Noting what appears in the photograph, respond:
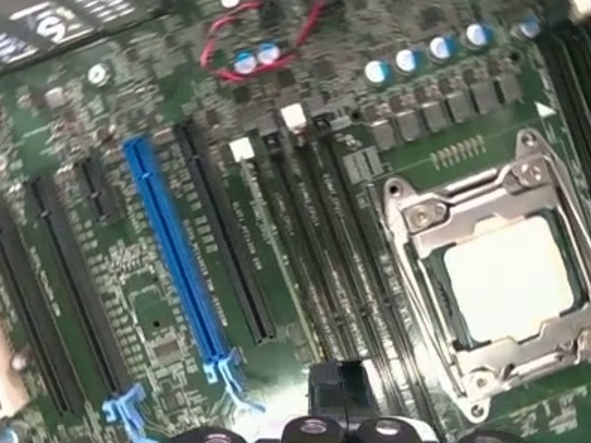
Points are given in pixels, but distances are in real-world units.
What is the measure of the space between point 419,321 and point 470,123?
0.080 m

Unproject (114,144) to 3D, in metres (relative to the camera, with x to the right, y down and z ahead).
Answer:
(-0.071, -0.030, 0.232)

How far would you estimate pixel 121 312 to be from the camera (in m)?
0.236

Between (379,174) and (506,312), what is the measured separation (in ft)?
0.238

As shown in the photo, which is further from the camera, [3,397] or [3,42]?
[3,397]

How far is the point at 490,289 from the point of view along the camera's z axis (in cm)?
22.6

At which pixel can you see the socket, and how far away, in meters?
(506, 280), 0.225 meters

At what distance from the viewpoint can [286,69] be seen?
0.227 meters

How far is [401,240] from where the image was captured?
0.756 feet

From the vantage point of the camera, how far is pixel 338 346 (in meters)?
0.234

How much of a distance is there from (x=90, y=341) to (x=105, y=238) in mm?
40

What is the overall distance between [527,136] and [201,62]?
0.132 meters

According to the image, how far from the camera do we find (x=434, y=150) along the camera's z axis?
22.9 centimetres

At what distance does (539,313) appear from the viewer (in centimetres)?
22.7

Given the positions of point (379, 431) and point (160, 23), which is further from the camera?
point (160, 23)

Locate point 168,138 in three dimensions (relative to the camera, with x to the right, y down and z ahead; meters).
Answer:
(-0.049, -0.032, 0.230)

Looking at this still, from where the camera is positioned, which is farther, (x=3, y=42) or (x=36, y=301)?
(x=36, y=301)

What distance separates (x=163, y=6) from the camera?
0.737 ft
